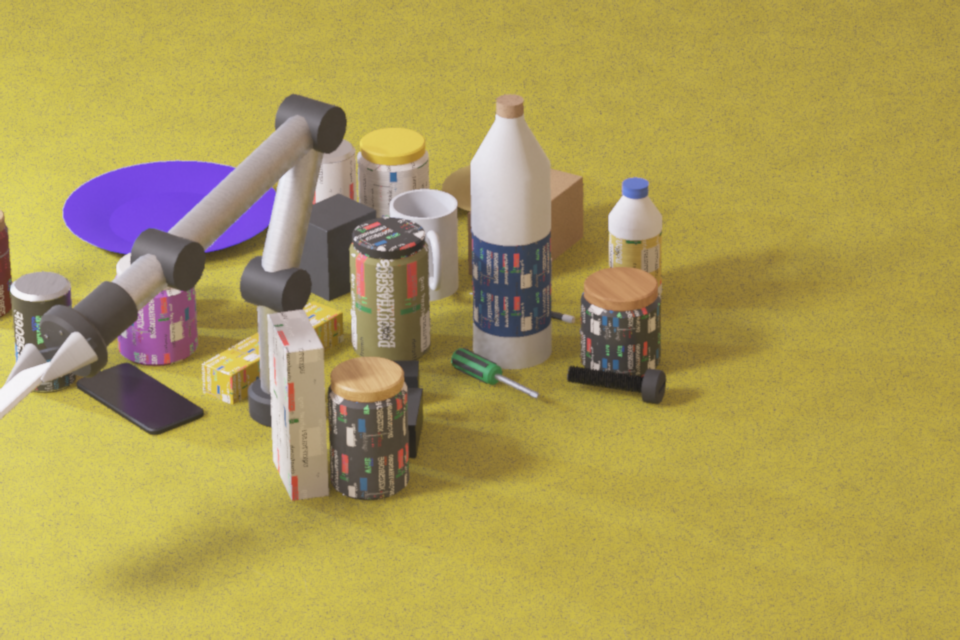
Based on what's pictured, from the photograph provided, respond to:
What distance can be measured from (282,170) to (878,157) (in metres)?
1.011

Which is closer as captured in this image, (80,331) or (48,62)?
(80,331)

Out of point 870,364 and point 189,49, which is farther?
point 189,49

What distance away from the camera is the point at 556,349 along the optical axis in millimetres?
4659

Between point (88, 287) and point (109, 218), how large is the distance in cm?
17.3

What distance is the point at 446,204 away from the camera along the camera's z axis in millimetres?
4779

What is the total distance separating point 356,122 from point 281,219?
0.786 m

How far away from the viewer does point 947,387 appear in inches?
179.84

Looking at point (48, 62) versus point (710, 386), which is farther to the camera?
point (48, 62)

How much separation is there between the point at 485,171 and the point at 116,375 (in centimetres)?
47.5

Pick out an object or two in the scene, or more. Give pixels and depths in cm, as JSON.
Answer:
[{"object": "jar", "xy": [621, 321], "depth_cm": 455.2}]

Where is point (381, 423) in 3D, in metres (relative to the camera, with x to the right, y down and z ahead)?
(-0.103, 0.108, 4.318)

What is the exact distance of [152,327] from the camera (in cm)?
460.6

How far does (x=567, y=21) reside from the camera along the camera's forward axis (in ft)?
17.955

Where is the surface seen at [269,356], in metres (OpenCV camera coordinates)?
(-0.223, 0.039, 4.381)

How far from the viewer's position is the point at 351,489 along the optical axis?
14.295ft

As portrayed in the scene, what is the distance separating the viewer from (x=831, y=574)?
4220 millimetres

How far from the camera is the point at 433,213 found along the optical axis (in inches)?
188.80
